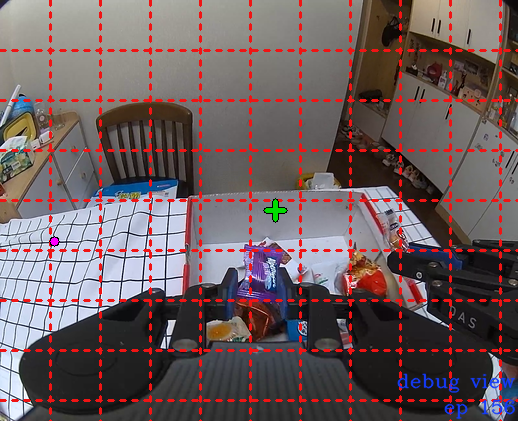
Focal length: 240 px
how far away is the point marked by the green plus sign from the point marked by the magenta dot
Approx. 1.4 ft
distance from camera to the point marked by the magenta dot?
Approx. 1.2 ft
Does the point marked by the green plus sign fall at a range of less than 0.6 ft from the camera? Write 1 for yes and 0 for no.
0
